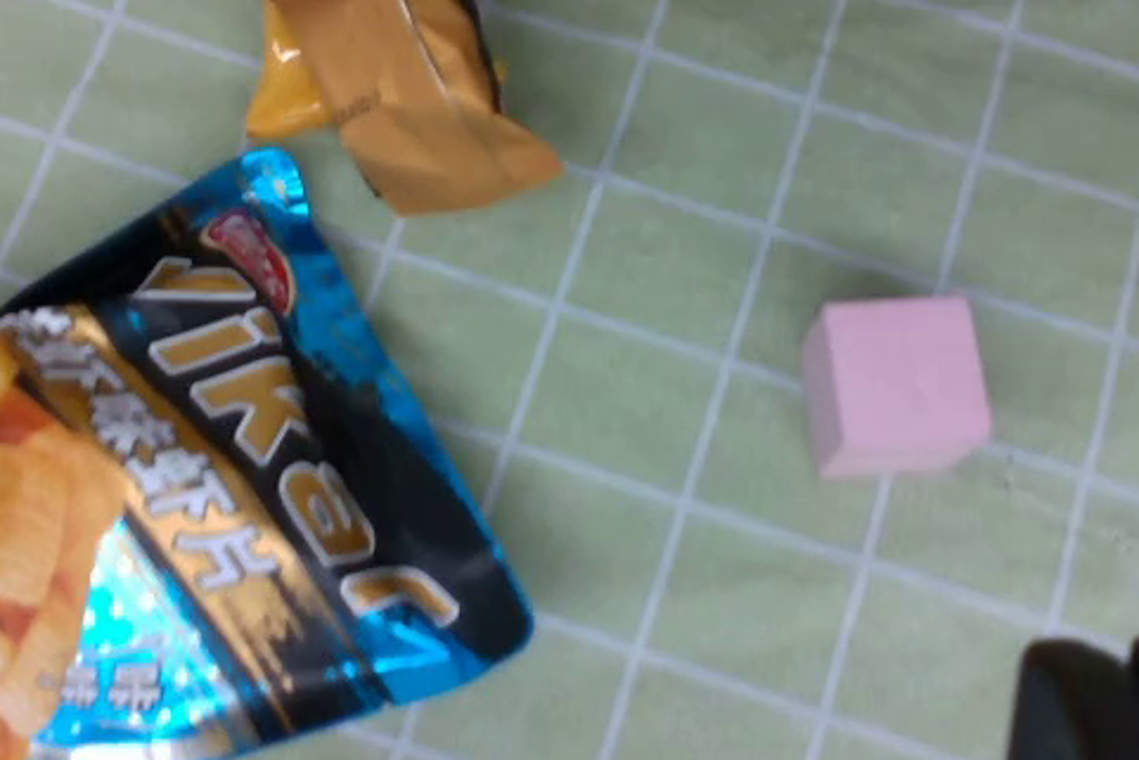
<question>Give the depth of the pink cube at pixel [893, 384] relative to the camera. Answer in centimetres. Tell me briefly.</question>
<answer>The depth is 35.2 centimetres.</answer>
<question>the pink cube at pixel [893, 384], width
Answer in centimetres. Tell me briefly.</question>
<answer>Around 4.7 centimetres across.</answer>
